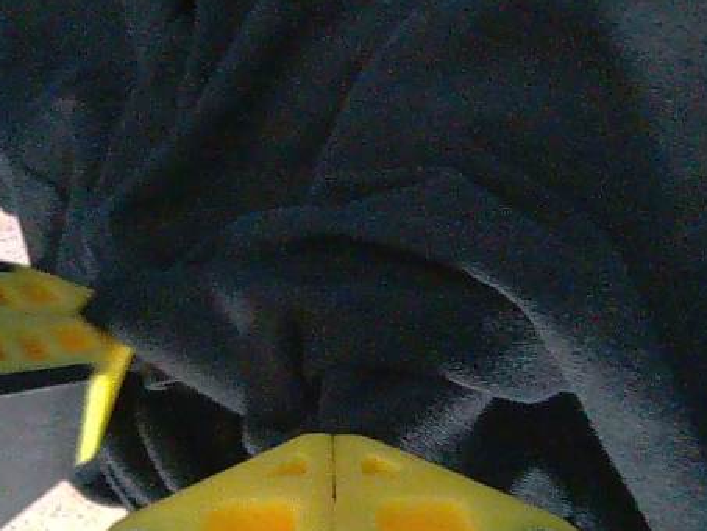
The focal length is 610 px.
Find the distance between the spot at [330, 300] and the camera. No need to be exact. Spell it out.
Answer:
Thirteen centimetres
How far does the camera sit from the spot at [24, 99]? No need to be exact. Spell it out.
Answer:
Twenty-six centimetres
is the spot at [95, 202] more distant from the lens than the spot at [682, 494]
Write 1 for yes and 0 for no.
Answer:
1
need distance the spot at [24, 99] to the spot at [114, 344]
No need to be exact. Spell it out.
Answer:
Seventeen centimetres
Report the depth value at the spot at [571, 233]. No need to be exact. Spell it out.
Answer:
Thirteen centimetres
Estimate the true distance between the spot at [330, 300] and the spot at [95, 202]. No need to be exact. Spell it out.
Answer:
Fourteen centimetres
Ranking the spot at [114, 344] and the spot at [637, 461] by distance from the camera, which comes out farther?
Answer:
The spot at [114, 344]
